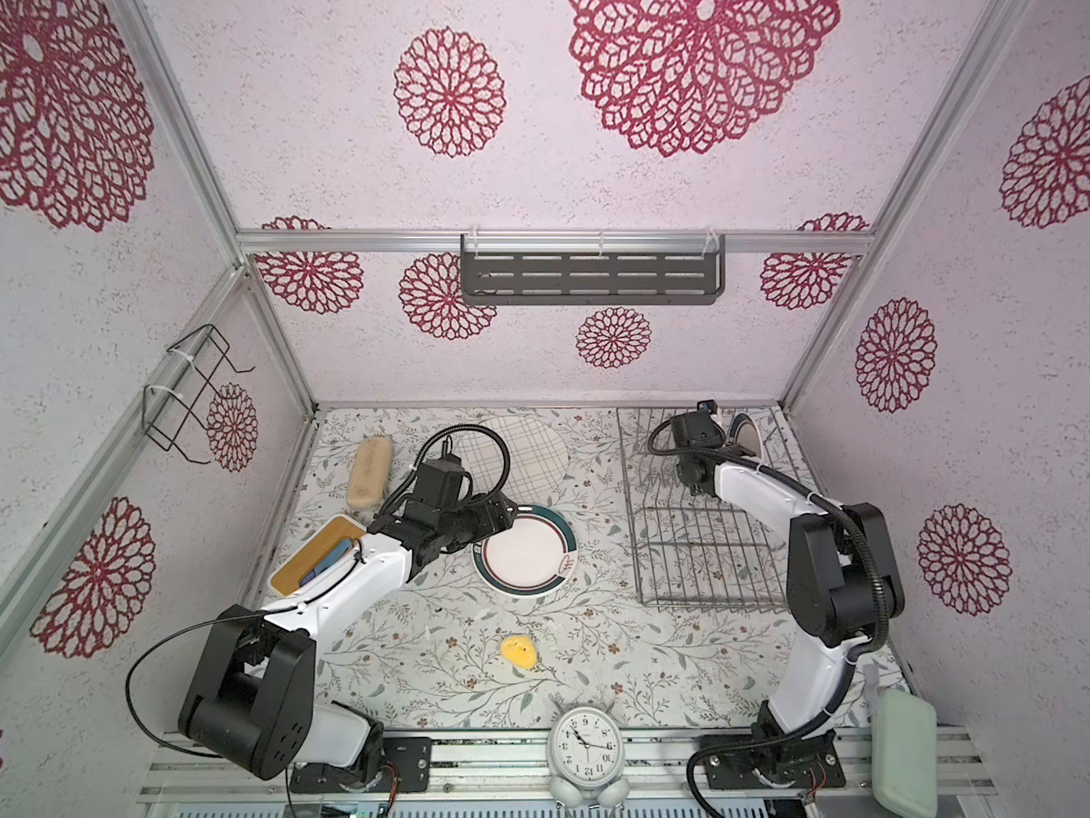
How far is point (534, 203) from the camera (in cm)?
90.3
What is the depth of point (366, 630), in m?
0.890
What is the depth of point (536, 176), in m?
0.872
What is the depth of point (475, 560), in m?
0.941
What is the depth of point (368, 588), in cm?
55.0
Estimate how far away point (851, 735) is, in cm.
80.2
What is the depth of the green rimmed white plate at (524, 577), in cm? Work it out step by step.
Real size ≈ 15.5 cm
Endpoints: (481, 577), (566, 577)
Size in the image = 566 - 481 = 85 px
Focal length ≈ 510 px
Depth = focal length × real size / size in the image = 510 × 15.5 / 85 = 93.0 cm
